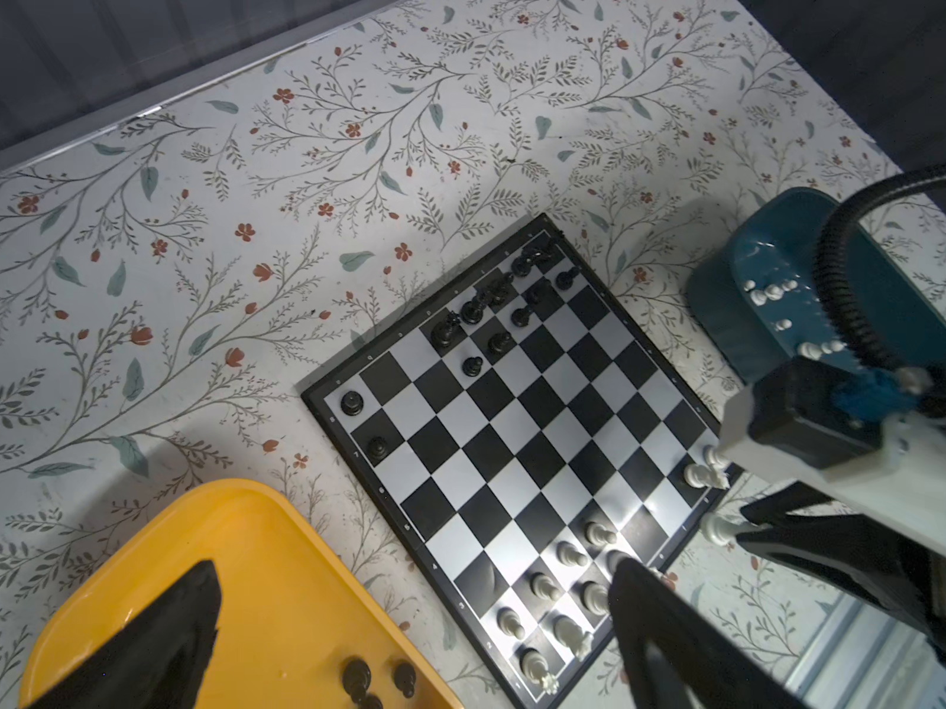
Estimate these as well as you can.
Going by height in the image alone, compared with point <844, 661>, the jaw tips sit higher.
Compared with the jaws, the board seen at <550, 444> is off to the right.
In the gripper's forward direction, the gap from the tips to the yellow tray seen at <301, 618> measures 0.116 m.
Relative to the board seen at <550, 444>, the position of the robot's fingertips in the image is lower.
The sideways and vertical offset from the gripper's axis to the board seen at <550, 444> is 0.117 m right and 0.124 m down.
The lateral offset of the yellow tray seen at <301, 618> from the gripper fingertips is 0.079 m left.
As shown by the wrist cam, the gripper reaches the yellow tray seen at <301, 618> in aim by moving down.
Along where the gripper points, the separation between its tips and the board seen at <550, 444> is 0.203 m.
